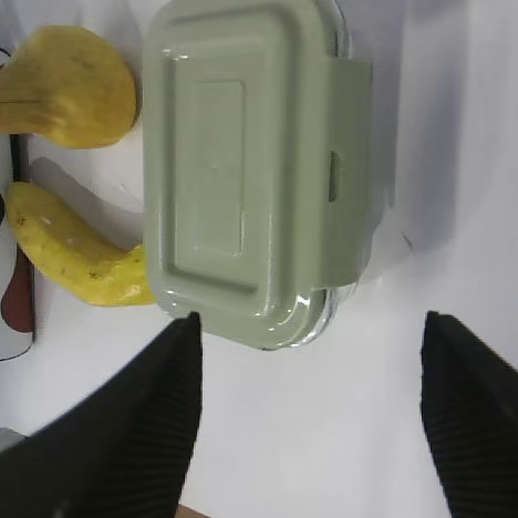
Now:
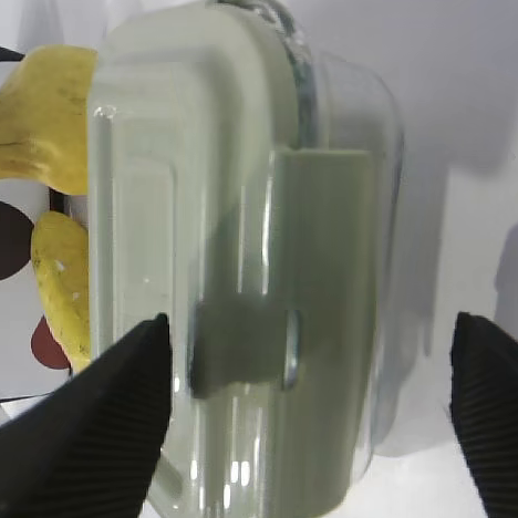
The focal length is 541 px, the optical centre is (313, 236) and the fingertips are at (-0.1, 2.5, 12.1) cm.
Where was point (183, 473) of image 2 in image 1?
[257, 283]
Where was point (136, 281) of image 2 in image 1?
[204, 170]
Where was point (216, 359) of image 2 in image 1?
[285, 192]
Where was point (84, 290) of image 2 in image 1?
[76, 236]
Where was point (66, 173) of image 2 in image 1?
[78, 126]
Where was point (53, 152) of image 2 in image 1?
[69, 108]
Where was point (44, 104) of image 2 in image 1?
[61, 69]
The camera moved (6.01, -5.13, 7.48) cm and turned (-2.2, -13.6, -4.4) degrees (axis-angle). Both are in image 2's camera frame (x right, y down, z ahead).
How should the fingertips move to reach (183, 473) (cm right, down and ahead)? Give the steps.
Same point in image 1: (257, 283)
Lens distortion: small
Without the rotation = (257, 283) rotated by (2.2, 13.6, 4.4) degrees = (383, 263)
Disparity in y = 263 - 473 = -210 px
Pixels from centre = 263 - 236 = 27 px
Depth = (focal length * move down - pixels from centre * move ahead) / disparity = (541 * (-5.13) - 27 * 7.48) / (-210) = (-2775.33 - 201.96) / (-210) = -2977.29 / (-210) = 14.2 cm
Right of the camera = (x - centre x) * depth / focal length = (183 - 313) * 14.2 / 541 = -3.4 cm
Down from the camera = (y - centre y) * depth / focal length = (473 - 236) * 14.2 / 541 = 6.2 cm
Offset = (right, down, depth) - fingertips = (-3.4, 6.2, 14.2) - (-0.1, 2.5, 12.1) = (-3.3, 3.7, 2.1) cm
If I closed now, would that point be between the fingertips? no
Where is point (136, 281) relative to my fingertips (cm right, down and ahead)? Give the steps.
Same point in image 1: (204, 170)
Lens distortion: small
Without the rotation = (204, 170) rotated by (2.2, 13.6, 4.4) degrees = (340, 147)
Disparity in x = 340 - 136 = 204 px
Pixels from centre = 340 - 313 = 27 px
Depth = (focal length * move right - pixels from centre * move ahead) / disparity = (541 * 6.01 - 27 * 7.48) / 204 = (3251.41 - 201.96) / 204 = 3049.45 / 204 = 14.9 cm
Right of the camera = (x - centre x) * depth / focal length = (136 - 313) * 14.9 / 541 = -4.9 cm
Down from the camera = (y - centre y) * depth / focal length = (281 - 236) * 14.9 / 541 = 1.2 cm
Offset = (right, down, depth) - fingertips = (-4.9, 1.2, 14.9) - (-0.1, 2.5, 12.1) = (-4.8, -1.3, 2.8) cm
If I closed now, would that point be between the fingertips? no
